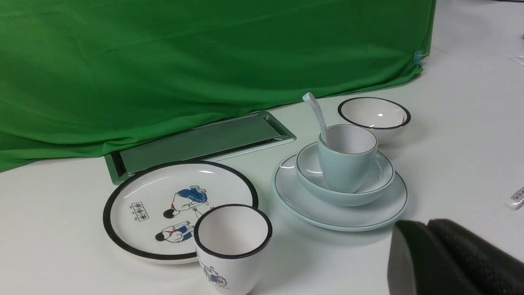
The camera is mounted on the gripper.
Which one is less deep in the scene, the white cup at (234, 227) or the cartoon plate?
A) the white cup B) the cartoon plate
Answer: A) the white cup
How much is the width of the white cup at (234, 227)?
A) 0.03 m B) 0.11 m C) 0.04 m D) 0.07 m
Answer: D) 0.07 m
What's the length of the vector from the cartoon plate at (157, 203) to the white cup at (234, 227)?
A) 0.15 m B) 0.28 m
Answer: A) 0.15 m
